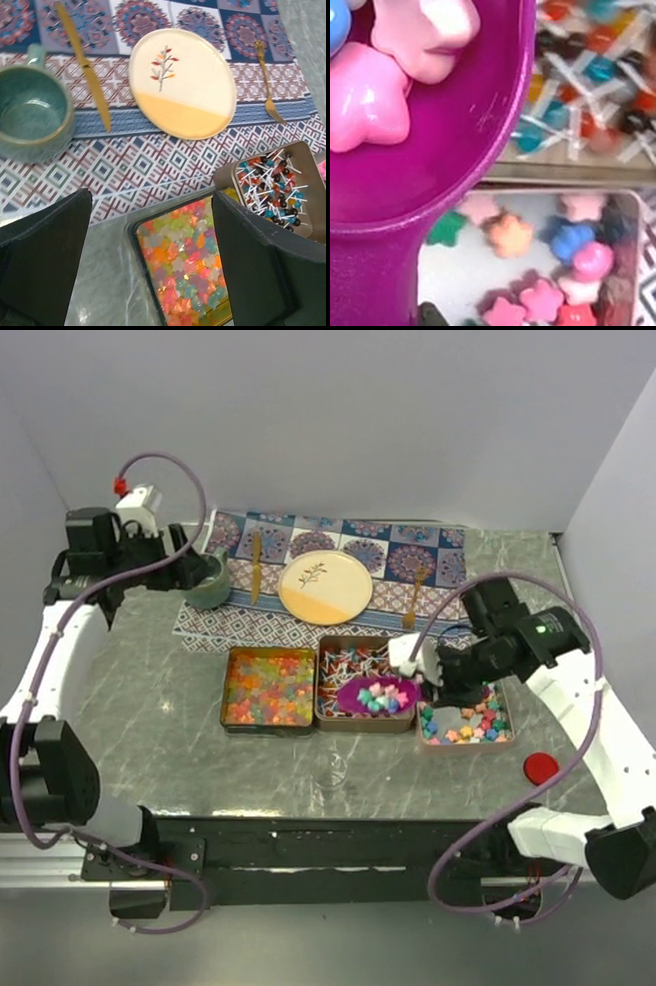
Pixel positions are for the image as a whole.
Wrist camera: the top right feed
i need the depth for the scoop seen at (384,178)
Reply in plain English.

Looks like 116 millimeters.

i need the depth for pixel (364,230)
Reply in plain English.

Looks like 102 millimeters.

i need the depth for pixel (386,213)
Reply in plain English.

Looks like 106 millimeters.

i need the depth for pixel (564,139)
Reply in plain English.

Looks like 350 millimeters.

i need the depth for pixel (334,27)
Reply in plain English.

Looks like 116 millimeters.

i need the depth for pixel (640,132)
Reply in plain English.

Looks like 362 millimeters.

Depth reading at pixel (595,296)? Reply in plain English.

Close to 367 millimeters.

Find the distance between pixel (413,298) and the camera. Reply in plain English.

I'd estimate 114 millimeters.

